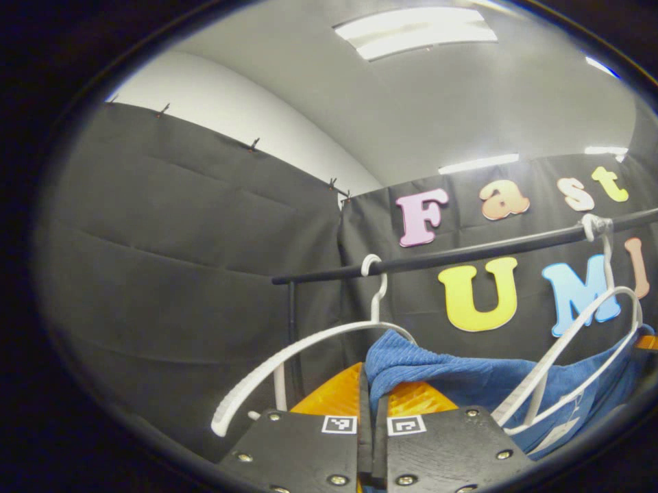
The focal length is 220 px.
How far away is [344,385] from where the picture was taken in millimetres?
97

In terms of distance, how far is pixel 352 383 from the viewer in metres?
0.099

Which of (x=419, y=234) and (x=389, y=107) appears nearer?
(x=419, y=234)

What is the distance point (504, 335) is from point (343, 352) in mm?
632

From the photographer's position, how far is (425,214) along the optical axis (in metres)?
0.998

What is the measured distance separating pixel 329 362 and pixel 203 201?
0.909m

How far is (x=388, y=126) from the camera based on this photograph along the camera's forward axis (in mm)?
2106

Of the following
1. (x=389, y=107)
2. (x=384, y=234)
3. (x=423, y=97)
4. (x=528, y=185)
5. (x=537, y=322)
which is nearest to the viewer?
(x=537, y=322)

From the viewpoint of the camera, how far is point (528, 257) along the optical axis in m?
0.536

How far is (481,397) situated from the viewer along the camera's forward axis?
0.087 m

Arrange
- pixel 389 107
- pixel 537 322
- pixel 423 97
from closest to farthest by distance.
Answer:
pixel 537 322 < pixel 423 97 < pixel 389 107

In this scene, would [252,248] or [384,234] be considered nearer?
[252,248]

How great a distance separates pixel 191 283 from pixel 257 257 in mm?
317

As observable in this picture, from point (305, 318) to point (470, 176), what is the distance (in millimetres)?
1127

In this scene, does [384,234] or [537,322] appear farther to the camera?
[384,234]

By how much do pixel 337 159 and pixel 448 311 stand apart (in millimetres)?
2103

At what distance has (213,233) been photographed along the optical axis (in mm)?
788

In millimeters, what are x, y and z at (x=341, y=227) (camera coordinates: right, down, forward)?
(74, -128, 1309)

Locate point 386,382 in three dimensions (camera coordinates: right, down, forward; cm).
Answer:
(2.6, 8.0, 9.0)

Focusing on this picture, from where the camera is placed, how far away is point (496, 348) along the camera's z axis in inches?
18.49

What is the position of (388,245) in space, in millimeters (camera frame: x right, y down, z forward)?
(296, -6, 1057)

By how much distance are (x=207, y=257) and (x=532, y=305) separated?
3.798 ft

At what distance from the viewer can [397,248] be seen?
101.9 centimetres
